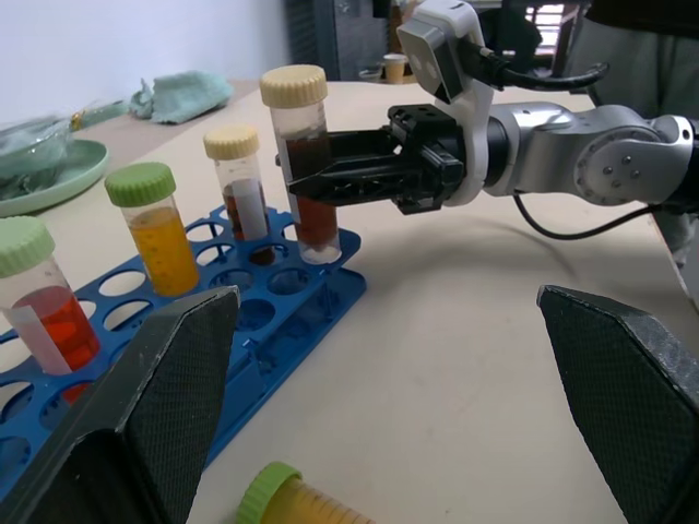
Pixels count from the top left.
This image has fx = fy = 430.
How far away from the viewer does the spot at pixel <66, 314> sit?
~20.4 cm
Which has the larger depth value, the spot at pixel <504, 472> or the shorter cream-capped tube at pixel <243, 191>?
the shorter cream-capped tube at pixel <243, 191>
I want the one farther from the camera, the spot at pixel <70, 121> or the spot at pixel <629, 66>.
the spot at pixel <629, 66>
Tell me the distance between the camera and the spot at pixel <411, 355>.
~26.7 cm
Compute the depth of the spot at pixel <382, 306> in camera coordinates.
~30.5 cm
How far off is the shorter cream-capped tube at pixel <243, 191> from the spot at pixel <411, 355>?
~15.0 cm
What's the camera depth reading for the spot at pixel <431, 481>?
~20.3 cm
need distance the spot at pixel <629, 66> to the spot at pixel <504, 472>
~99.8 cm
